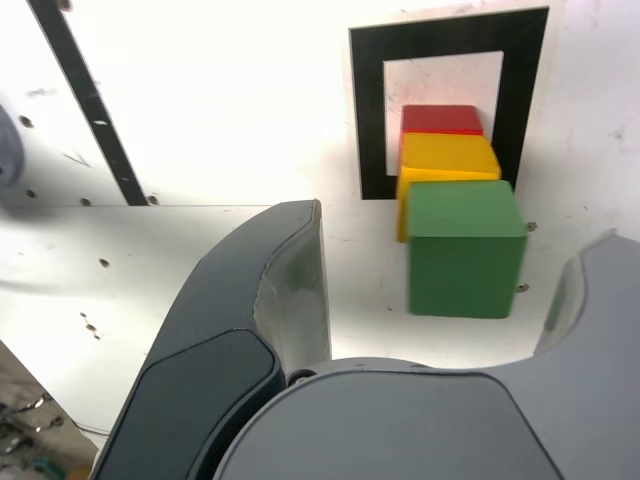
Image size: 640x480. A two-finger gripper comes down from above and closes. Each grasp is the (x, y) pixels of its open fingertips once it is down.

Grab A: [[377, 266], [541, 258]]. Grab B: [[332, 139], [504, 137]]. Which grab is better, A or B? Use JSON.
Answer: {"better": "A", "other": "misses"}

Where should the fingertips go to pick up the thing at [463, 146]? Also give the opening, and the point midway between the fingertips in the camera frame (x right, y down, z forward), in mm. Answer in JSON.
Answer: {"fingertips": [[380, 224], [536, 230]], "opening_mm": 63, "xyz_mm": [58, -6, 163]}

